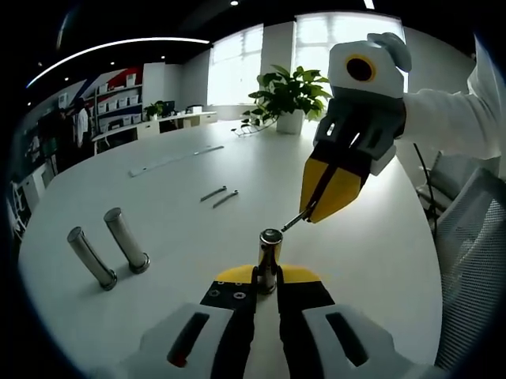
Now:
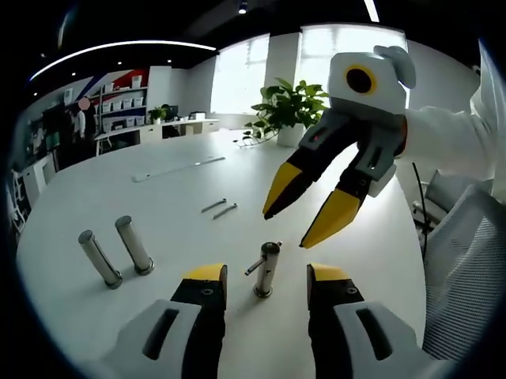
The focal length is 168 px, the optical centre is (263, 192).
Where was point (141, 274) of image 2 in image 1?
[136, 272]
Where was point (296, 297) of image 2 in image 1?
hidden
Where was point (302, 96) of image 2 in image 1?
[300, 82]
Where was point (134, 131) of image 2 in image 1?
[131, 129]
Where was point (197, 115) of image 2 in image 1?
[194, 109]
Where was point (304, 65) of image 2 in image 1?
[300, 54]
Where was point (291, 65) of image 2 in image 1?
[287, 54]
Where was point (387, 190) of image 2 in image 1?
[390, 172]
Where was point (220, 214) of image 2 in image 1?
[220, 202]
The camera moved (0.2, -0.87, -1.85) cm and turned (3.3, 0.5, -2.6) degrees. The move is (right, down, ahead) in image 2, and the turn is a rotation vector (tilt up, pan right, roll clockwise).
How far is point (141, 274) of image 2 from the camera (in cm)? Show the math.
Match in image 1: (136, 272)
Lens distortion: too large to triangulate
Depth ≈ 13.0 cm
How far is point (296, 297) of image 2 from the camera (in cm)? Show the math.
Match in image 1: hidden, so can't triangulate
Depth ≈ 14.0 cm
